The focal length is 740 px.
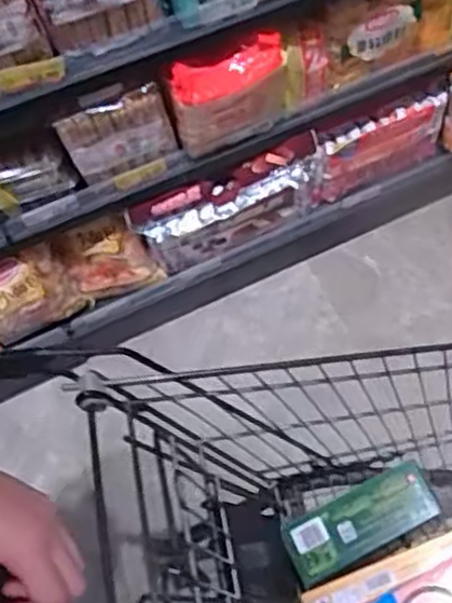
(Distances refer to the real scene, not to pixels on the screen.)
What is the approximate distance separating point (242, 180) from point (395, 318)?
1.366 ft

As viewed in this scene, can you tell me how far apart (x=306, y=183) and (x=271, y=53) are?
30.3 cm

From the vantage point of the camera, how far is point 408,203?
1.608 m

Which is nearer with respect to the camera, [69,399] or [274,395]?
[274,395]

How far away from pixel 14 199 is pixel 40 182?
0.154ft

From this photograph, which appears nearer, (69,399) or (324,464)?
(324,464)

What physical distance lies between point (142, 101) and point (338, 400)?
1.843ft

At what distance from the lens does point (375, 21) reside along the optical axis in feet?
3.865

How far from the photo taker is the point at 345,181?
1474 millimetres

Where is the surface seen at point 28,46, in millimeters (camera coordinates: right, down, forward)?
(-257, -335, 991)

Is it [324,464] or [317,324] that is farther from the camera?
[317,324]

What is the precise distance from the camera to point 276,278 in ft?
5.169

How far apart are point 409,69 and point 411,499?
2.606ft

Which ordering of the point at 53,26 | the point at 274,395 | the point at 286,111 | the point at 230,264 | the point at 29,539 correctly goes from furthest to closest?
the point at 230,264, the point at 286,111, the point at 53,26, the point at 274,395, the point at 29,539

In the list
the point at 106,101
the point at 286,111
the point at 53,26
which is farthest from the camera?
the point at 286,111

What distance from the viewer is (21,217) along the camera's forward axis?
122.3 centimetres

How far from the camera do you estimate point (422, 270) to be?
153.8 centimetres

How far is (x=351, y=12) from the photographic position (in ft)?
3.725

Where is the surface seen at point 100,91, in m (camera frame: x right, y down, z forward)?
(-0.180, -0.306, 1.085)

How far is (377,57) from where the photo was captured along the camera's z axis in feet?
4.079

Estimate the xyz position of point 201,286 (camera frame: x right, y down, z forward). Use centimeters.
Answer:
(-4.8, -3.3, 152.9)

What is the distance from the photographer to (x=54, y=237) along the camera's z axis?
4.336 ft

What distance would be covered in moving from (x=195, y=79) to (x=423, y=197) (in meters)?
0.719
